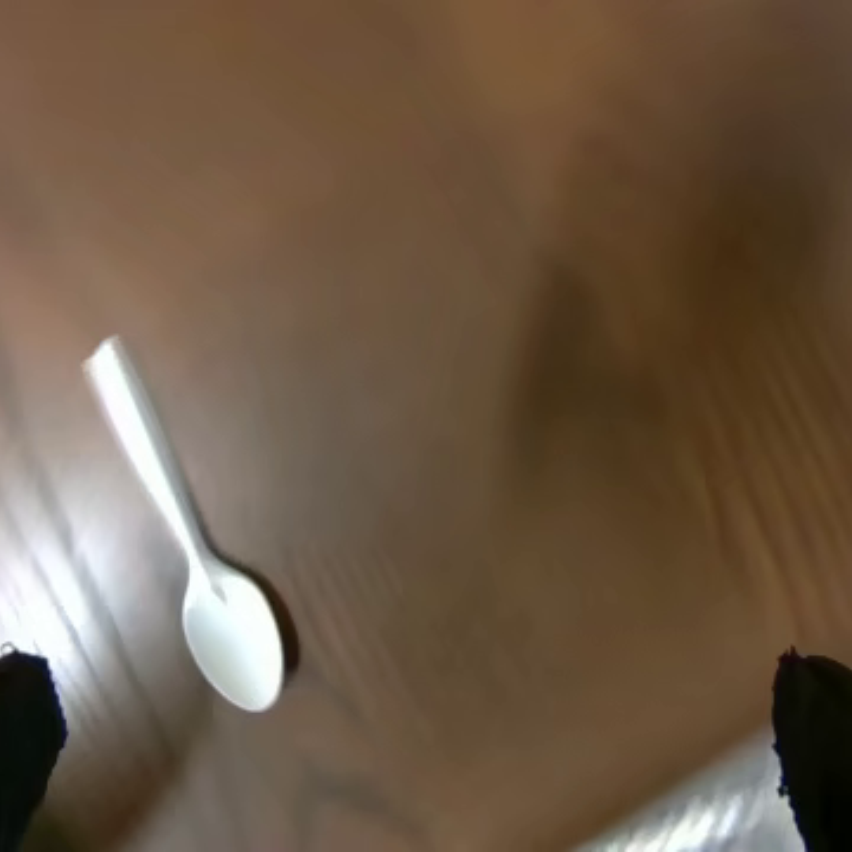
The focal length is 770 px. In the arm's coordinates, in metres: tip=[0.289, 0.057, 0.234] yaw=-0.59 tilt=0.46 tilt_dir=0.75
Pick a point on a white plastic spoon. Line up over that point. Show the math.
White plastic spoon: pixel (230, 630)
Going straight down, the gripper lands at: (341, 498)
Error right in the image ≈ -0.047 m
Error up in the image ≈ -0.058 m
Image right, in the arm's axes = (cos(yaw), sin(yaw)) = (cos(-0.59), sin(-0.59)) = (0.831, -0.556)
Image up, in the arm's axes = (-sin(yaw), cos(yaw)) = (0.556, 0.831)
Move = error right * image right + error up * image up = -0.047 * (0.831, -0.556) + (-0.058) * (0.556, 0.831) = (-0.071, -0.022) m
New position = tip + move = (0.289, 0.057) + (-0.071, -0.022) = (0.218, 0.035) m
Distance to move = sqrt((-0.071)^2 + (-0.022)^2) = 0.074 m
Lined up before the move (within 0.02 m)? 0.074 >= 0.02, so no
